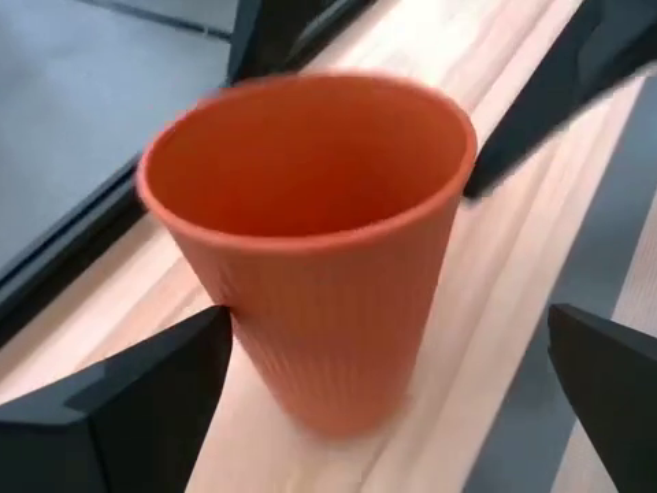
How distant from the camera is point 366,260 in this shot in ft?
0.293

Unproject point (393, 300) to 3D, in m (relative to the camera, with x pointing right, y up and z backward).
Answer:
(0.015, -0.013, -0.104)

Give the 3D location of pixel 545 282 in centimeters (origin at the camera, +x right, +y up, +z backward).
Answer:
(9.8, -1.6, -19.4)

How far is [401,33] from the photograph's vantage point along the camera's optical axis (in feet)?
1.101

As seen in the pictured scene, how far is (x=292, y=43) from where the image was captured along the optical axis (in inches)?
6.13

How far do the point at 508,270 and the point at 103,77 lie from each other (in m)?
2.217

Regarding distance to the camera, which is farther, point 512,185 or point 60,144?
point 60,144

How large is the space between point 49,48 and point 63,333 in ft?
8.376

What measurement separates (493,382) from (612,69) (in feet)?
0.393

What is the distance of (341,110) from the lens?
5.58 inches

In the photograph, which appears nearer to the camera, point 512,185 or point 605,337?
point 605,337

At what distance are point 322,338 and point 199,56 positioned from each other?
2146 mm

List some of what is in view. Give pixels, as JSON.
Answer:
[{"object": "cup", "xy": [310, 234]}]

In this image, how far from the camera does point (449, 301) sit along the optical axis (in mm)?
196

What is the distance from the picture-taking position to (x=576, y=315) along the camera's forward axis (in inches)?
3.67

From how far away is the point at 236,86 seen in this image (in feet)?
0.476

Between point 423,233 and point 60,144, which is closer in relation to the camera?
point 423,233

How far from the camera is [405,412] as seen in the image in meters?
0.171
